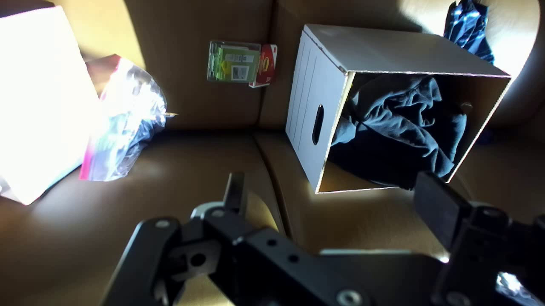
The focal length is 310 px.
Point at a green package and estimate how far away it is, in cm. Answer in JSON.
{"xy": [236, 63], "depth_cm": 73.7}
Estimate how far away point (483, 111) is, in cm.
73.0
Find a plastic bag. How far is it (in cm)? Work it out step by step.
Pixel: (128, 123)
Endpoints: (114, 179), (143, 70)
Apparent span = √((143 − 114)² + (179 − 70)²) = 113 px
Actual span ≈ 24.5 cm
Distance from the camera = focal length × actual span ÷ apparent span = 310 × 24.5 ÷ 113 = 67.2 cm
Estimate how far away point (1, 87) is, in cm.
49.1
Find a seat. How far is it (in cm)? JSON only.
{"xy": [191, 99], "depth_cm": 77.7}
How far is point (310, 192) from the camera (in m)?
0.776
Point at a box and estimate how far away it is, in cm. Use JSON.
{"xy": [312, 85], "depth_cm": 71.2}
